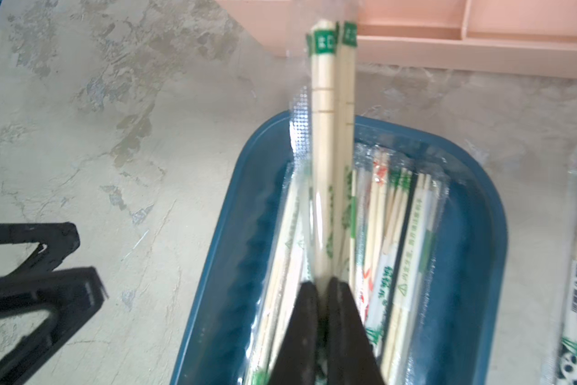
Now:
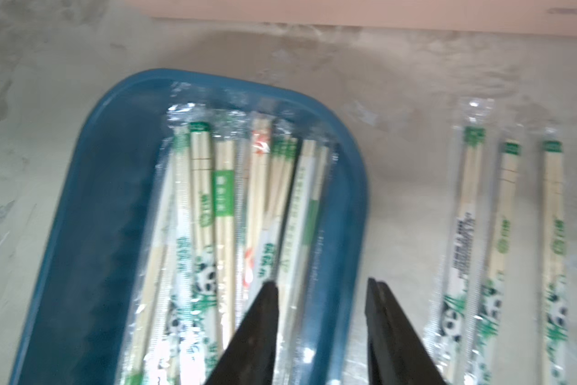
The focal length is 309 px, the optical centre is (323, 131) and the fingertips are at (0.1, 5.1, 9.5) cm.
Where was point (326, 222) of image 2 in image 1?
[438, 252]
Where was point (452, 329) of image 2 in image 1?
[571, 373]
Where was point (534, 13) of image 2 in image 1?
out of view
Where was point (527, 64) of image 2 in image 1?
out of view
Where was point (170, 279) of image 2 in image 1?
[293, 289]
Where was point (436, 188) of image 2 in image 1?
[551, 230]
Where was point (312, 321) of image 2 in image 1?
[422, 345]
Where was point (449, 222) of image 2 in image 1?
[567, 265]
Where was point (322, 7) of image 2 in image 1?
[443, 54]
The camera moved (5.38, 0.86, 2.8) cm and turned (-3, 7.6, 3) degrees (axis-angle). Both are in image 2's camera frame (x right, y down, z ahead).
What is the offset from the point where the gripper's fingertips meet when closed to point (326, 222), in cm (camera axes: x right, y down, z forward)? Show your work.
Same point in image 1: (438, 252)
Lens distortion: small
Corrected for the turn = (438, 252) rotated by (3, -7.6, -3) degrees = (397, 225)
Disparity in x = 397 - 326 = 71 px
Pixels from centre = 397 - 323 = 74 px
Depth = (focal length · move right - pixels from centre · move ahead) / disparity = (309 · 5.38 - 74 · 2.8) / 71 = (1662.42 - 207.2) / 71 = 1455.22 / 71 = 20.5 cm
Right of the camera ≈ 0.2 cm
Down from the camera ≈ 5.6 cm
Offset = (right, down, depth) - fingertips = (0.2, 5.6, 20.5) - (0.1, 5.1, 9.5) = (0.1, 0.5, 11.0) cm
Would closing now pinch that exact spot? no
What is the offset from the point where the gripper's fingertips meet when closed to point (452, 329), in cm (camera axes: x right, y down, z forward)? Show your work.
Same point in image 1: (571, 373)
Lens distortion: small
Corrected for the turn = (571, 373) rotated by (3, -7.6, -3) degrees = (513, 318)
Disparity in x = 513 - 452 = 61 px
Pixels from centre = 513 - 323 = 190 px
Depth = (focal length · move right - pixels from centre · move ahead) / disparity = (309 · 5.38 - 190 · 2.8) / 61 = (1662.42 - 532) / 61 = 1130.42 / 61 = 18.5 cm
Right of the camera ≈ 7.8 cm
Down from the camera ≈ 11.1 cm
Offset = (right, down, depth) - fingertips = (7.8, 11.1, 18.5) - (0.1, 5.1, 9.5) = (7.7, 6.0, 9.0) cm
Would closing now pinch that exact spot? no
